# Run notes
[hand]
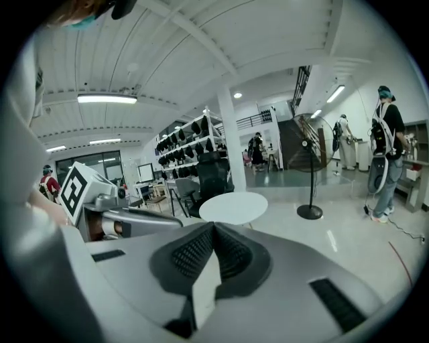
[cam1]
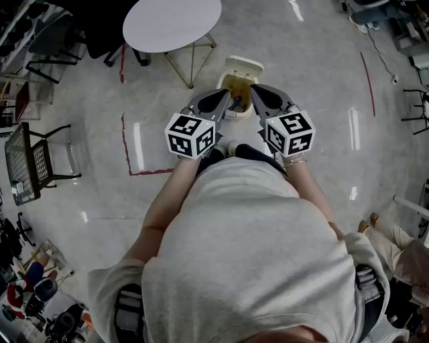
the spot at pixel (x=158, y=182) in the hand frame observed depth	8.5 feet
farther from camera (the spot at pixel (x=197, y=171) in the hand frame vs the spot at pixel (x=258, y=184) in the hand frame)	the spot at pixel (x=258, y=184) in the hand frame
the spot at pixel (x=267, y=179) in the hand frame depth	8.1 feet
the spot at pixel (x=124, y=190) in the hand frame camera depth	0.5 feet
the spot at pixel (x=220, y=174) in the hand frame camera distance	4.8 feet
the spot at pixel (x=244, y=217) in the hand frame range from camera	1.7 feet
